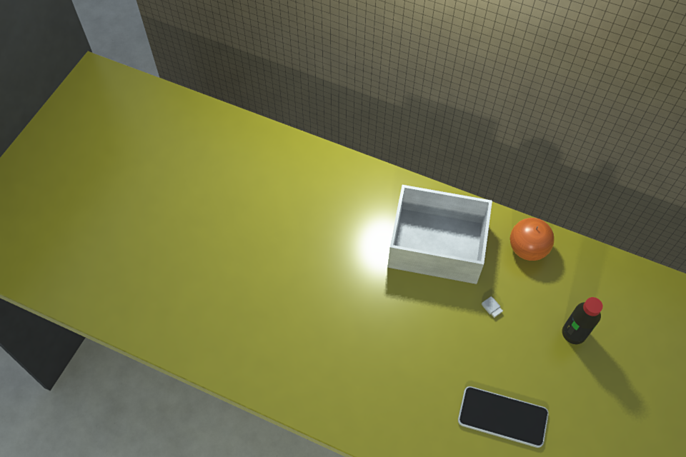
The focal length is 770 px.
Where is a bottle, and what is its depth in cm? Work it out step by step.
Position in the image: (582, 320)
Endpoints: (572, 312), (594, 327)
Apparent size = √((594 - 572)² + (327 - 312)²) = 27 px
True size ≈ 4.4 cm
Distance = focal length · true size / apparent size = 770 · 4.4 / 27 = 125.5 cm
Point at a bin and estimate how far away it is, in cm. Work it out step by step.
Position in the image: (439, 234)
Endpoints: (433, 275), (448, 193)
Apparent size = √((448 - 433)² + (275 - 193)²) = 83 px
True size ≈ 16.2 cm
Distance = focal length · true size / apparent size = 770 · 16.2 / 83 = 150.3 cm
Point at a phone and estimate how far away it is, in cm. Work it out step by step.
Position in the image: (503, 416)
Endpoints: (461, 405), (545, 428)
Apparent size = √((545 - 461)² + (428 - 405)²) = 87 px
True size ≈ 14.9 cm
Distance = focal length · true size / apparent size = 770 · 14.9 / 87 = 131.9 cm
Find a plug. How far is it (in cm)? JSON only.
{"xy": [491, 307], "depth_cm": 144.7}
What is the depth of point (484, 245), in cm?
143.1
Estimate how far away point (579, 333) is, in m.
1.379
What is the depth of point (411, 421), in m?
1.350
